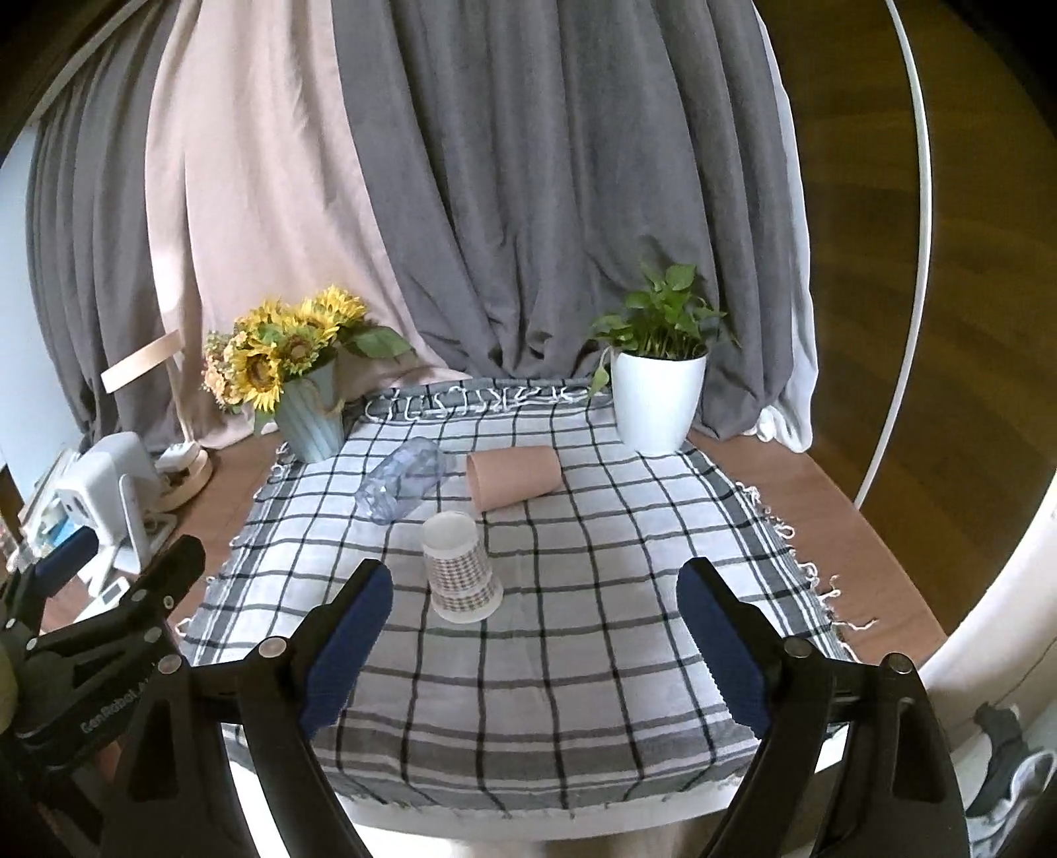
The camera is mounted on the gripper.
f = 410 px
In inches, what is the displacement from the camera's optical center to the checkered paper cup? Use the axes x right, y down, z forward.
(-2.5, 4.8, 13.9)
